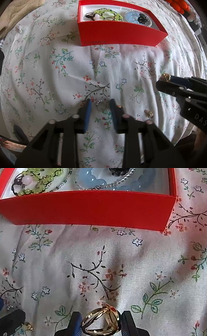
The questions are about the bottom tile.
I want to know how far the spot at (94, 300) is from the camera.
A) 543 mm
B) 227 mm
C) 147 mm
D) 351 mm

C

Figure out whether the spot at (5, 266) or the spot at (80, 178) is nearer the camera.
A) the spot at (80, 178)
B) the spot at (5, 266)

A

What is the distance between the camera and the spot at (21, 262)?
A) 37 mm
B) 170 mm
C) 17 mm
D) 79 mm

B

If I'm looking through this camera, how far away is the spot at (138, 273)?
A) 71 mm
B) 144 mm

B

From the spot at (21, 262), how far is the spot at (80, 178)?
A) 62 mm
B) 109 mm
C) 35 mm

B

